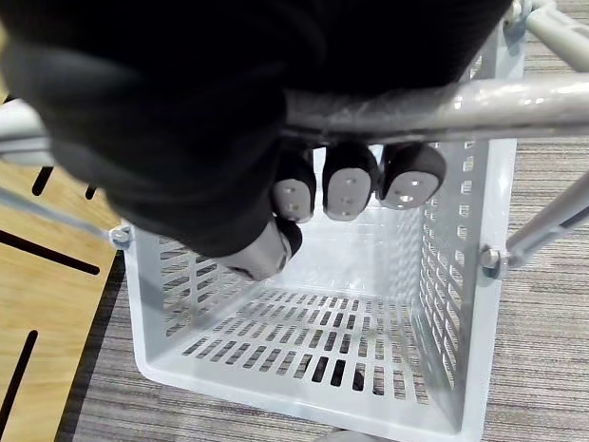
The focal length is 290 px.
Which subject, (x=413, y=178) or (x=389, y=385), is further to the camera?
(x=389, y=385)

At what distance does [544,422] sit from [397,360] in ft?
1.59

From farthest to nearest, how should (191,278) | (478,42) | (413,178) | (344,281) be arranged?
(344,281) → (191,278) → (413,178) → (478,42)

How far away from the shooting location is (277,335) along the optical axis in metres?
0.31

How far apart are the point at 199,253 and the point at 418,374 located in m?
0.24

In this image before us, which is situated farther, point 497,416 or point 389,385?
point 497,416

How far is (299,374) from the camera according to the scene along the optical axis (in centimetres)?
24.6

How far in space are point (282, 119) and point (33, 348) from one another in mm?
653

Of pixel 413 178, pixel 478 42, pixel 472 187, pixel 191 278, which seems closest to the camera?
pixel 478 42

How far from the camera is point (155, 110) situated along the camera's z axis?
0.05 m

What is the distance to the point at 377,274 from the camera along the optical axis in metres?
0.40

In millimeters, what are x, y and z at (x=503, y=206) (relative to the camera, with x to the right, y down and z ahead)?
(122, -8, 169)

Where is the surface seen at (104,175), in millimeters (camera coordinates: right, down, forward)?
(-37, -9, 55)

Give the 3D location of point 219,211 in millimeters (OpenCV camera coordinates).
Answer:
(-17, -2, 65)

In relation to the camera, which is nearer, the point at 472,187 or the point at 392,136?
the point at 392,136

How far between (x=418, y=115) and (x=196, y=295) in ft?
0.96

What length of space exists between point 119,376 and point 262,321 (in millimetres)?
518

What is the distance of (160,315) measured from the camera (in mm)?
268

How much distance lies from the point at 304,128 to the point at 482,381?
207 millimetres

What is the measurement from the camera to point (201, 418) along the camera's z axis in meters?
0.59

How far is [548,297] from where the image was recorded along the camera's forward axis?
21.52 inches

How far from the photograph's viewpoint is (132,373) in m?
0.62

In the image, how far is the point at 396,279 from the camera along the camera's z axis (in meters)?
0.39
